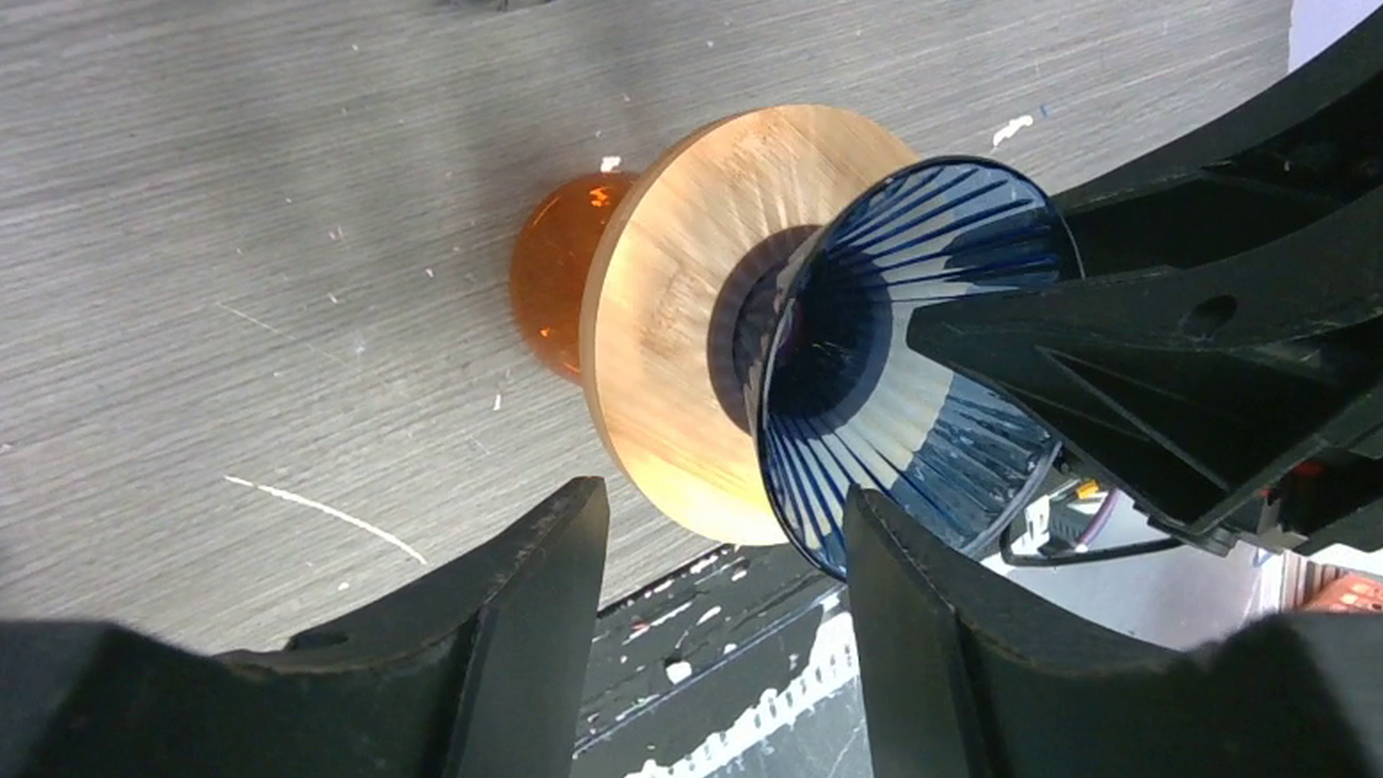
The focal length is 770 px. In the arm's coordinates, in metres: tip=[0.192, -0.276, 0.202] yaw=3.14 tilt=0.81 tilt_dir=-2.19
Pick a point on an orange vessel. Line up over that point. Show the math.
Orange vessel: at (553, 281)
Where the gripper would land: (620, 443)
Gap right in the image ≈ 0.027 m, after correcting for the viewing angle (in raw pixels, the point is left of the landing spot)
Gap up in the image ≈ 0.031 m
Image right, in the arm's axes = (cos(yaw), sin(yaw)) = (cos(3.14), sin(3.14)) = (-1.000, 0.002)
Image up, in the arm's axes = (-sin(yaw), cos(yaw)) = (-0.002, -1.000)
Move = gap right × image right + gap up × image up = 0.027 × (-1.000, 0.002) + 0.031 × (-0.002, -1.000) = (-0.027, -0.031) m
New position = tip + move = (0.192, -0.276) + (-0.027, -0.031) = (0.165, -0.307) m
Length of the move = √((-0.027)² + (-0.031)²) = 0.041 m
Lined up to begin with (within 0.02 m)? 0.041 ≥ 0.02, so no
